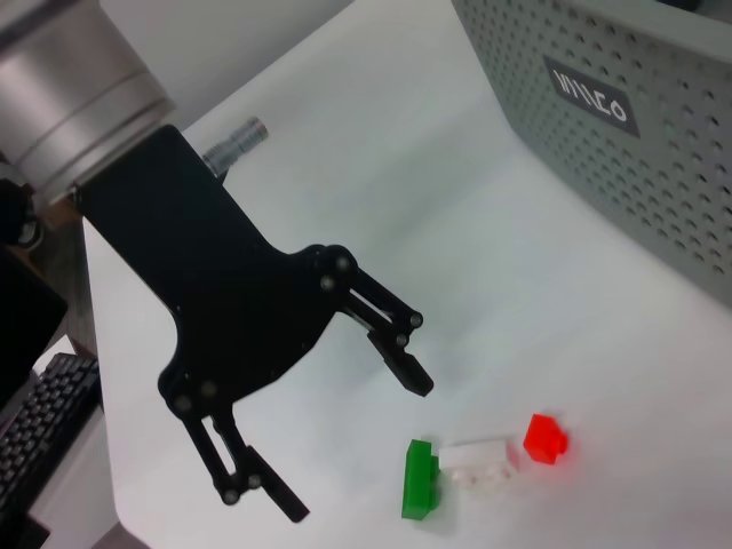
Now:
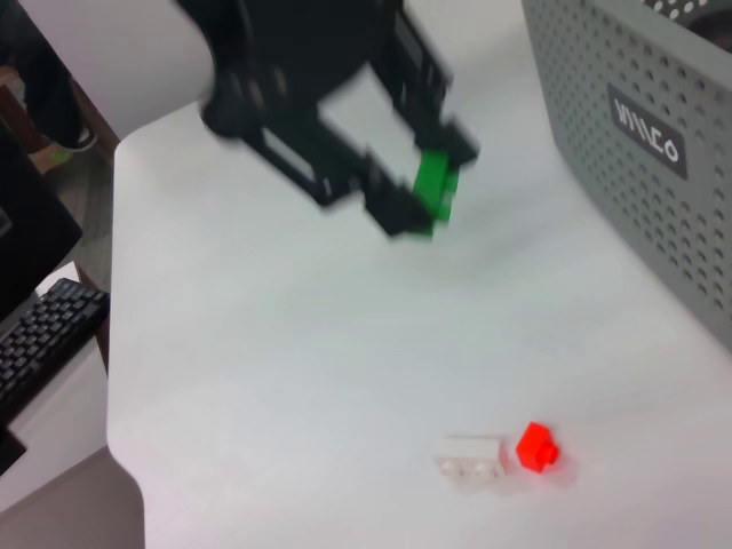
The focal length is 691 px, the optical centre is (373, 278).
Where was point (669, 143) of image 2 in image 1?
[614, 103]
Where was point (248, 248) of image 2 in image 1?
hidden
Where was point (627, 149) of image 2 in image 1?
[576, 117]
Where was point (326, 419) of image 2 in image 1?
[329, 449]
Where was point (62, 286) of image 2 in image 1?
[59, 361]
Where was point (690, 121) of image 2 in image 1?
[629, 77]
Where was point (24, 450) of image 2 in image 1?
[48, 533]
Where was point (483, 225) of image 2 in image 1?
[454, 222]
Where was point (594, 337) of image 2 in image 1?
[583, 315]
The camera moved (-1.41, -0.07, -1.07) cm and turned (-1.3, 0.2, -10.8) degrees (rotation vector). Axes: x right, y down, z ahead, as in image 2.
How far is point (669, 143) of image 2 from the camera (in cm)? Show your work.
Match in image 1: (614, 103)
Lens distortion: small
Without the rotation = (614, 103) rotated by (1.3, -0.2, 10.8) degrees = (643, 135)
Shift in x = 643 − 669 = -26 px
Pixels from centre = 643 − 373 = 270 px
Depth = (focal length × move right − pixels from centre × move ahead) ÷ shift = (691 × (-1.41) − 270 × (-1.07)) ÷ (-26) = (-974.31 − (-288.9)) ÷ (-26) = -685.41 ÷ (-26) = 26.4 cm
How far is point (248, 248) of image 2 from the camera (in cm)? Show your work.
Match in image 1: hidden, so can't triangulate
Estimated depth ≈ 49.7 cm
